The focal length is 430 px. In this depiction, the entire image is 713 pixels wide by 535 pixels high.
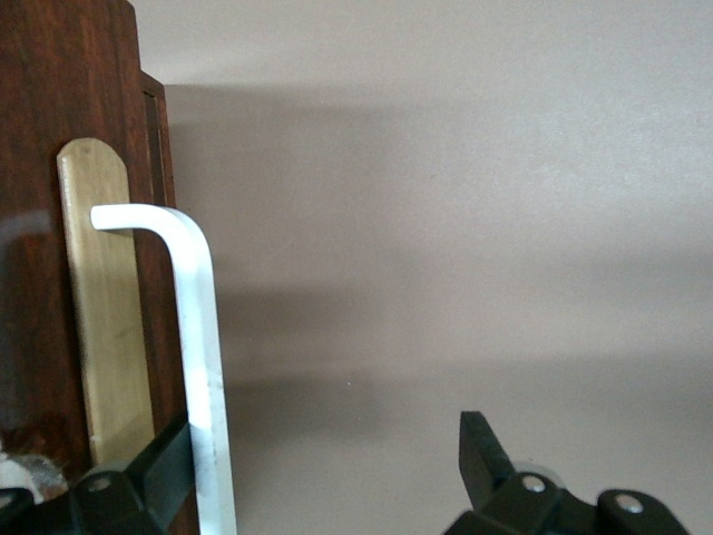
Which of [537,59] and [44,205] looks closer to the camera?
[44,205]

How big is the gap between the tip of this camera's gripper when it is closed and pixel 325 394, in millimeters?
124

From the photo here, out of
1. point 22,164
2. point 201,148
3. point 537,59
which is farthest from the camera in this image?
point 201,148

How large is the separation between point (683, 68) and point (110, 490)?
1.068ft

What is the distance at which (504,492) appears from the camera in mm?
103

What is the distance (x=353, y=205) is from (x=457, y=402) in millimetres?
142

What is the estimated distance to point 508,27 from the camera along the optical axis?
25.1cm

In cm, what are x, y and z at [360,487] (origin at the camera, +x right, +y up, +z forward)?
(0.0, -14.5, 28.9)

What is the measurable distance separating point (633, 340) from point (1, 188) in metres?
0.305

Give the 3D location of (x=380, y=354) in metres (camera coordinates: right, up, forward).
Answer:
(0.013, -0.053, 0.279)

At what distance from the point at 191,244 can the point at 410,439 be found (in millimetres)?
210

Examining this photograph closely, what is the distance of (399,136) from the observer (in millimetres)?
265

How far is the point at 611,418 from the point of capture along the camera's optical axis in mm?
265

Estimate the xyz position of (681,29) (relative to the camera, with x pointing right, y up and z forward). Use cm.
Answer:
(17.9, 13.6, 24.0)

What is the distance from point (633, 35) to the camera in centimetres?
24.3

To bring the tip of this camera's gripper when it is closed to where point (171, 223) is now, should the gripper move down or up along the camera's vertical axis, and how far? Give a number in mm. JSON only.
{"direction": "up", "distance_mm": 77}

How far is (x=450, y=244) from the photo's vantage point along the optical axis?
267 mm

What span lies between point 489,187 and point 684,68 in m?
0.124

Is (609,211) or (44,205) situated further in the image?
(609,211)

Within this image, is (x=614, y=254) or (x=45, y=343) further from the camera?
(x=614, y=254)

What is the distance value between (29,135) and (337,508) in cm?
27.5

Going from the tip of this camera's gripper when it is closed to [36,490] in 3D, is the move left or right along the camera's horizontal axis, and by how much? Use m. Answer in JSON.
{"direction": "left", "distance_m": 0.077}

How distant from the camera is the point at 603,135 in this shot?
250 millimetres

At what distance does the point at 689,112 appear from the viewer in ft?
0.798

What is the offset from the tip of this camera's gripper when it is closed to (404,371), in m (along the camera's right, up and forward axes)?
(0.039, -0.002, 0.114)

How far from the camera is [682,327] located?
0.835ft

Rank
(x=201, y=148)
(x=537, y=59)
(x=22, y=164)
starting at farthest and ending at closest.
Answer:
(x=201, y=148), (x=537, y=59), (x=22, y=164)
